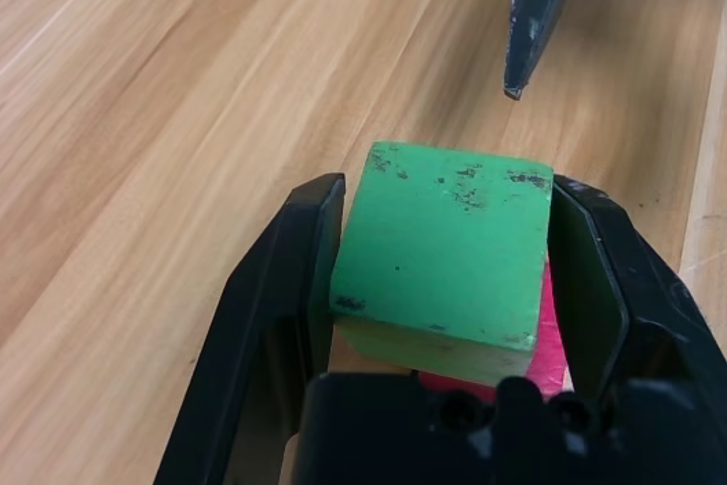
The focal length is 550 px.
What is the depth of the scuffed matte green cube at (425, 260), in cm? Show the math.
Actual span ≈ 3.8 cm
Opposite edges: (340, 249), (542, 277)
Span in the image = √((542 − 340)² + (277 − 249)²) = 204 px
Distance = focal length × actual span / span in the image = 550 × 3.8 / 204 = 10.2 cm
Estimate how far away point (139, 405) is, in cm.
18.4
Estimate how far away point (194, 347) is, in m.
0.193
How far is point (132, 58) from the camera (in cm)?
25.9
